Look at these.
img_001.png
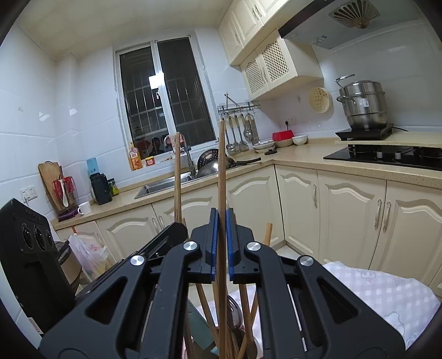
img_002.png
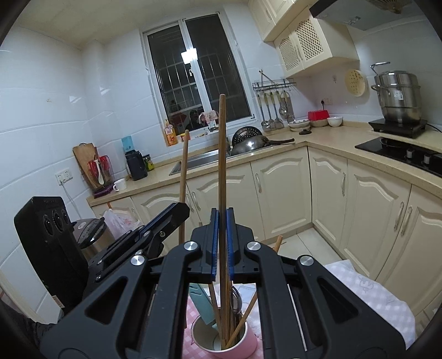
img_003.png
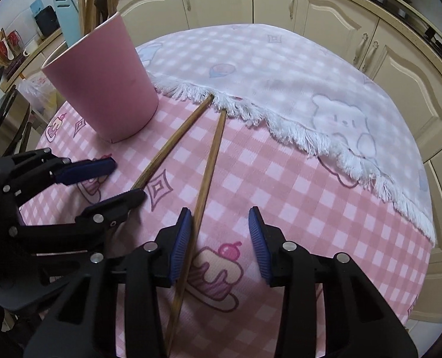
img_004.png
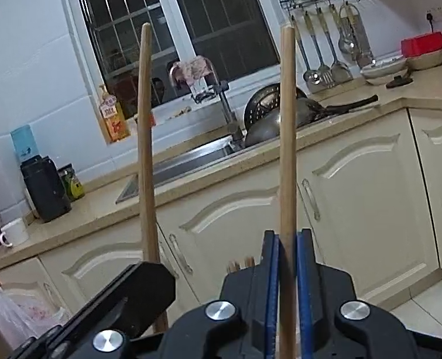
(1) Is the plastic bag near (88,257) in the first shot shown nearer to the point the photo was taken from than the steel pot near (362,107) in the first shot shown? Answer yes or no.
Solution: no
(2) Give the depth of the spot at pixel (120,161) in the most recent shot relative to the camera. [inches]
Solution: 62.9 inches
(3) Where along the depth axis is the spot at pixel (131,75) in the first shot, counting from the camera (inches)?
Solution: 55.1 inches
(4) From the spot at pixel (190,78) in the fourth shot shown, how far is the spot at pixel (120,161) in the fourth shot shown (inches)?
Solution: 20.6 inches
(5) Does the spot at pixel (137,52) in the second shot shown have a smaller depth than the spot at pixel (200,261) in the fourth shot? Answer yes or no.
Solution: no
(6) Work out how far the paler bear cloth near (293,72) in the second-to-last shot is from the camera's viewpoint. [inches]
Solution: 6.8 inches
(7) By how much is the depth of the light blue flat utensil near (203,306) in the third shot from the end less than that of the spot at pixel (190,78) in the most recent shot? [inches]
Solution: 44.9 inches
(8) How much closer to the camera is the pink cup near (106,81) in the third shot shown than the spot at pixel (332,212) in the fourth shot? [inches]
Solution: 39.2 inches
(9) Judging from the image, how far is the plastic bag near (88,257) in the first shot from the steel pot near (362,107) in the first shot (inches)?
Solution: 69.3 inches
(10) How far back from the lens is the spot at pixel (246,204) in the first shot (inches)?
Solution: 45.3 inches
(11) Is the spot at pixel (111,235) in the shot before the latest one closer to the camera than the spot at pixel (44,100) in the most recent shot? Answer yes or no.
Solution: yes
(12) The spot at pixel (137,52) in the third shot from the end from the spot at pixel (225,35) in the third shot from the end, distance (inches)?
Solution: 36.6 inches
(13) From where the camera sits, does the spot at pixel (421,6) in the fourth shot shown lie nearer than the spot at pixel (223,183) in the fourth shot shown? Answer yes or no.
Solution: no
